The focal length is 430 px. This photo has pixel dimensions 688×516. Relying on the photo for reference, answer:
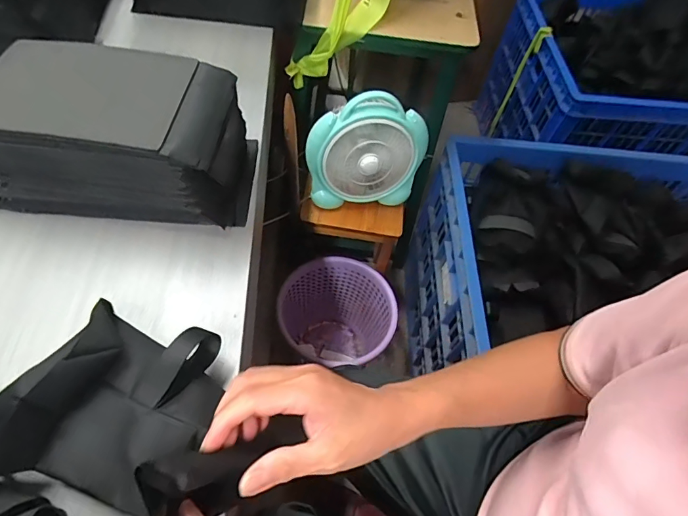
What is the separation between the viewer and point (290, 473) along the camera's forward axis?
286 millimetres

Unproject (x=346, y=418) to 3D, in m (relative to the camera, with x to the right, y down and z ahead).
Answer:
(0.001, 0.113, 0.305)

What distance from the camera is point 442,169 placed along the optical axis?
3.475 ft

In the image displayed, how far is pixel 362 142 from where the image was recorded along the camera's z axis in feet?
2.73

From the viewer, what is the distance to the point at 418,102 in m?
1.82

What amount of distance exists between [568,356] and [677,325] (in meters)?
0.13

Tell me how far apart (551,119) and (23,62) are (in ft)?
4.13

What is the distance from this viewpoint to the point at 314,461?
29.0 cm

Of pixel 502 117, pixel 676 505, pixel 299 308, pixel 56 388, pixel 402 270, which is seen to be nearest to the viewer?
pixel 676 505

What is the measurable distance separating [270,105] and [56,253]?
0.48m

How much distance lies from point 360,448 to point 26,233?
454 mm

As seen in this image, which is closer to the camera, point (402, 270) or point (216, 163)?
point (216, 163)

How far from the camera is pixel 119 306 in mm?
461

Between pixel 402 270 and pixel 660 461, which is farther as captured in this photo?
pixel 402 270

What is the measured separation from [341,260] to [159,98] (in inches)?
24.15

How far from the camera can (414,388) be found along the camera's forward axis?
35.4 cm

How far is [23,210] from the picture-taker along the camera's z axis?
1.630 feet

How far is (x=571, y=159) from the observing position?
1021mm

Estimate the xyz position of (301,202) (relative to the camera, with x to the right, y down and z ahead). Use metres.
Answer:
(-0.092, -0.118, 0.921)

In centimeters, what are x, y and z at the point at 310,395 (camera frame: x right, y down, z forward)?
(-2.4, 9.6, 30.0)

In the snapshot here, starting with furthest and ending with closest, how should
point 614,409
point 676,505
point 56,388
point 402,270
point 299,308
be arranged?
point 402,270, point 299,308, point 56,388, point 614,409, point 676,505

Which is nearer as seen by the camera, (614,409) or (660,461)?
(660,461)

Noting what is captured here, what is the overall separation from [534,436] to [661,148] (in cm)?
119.6
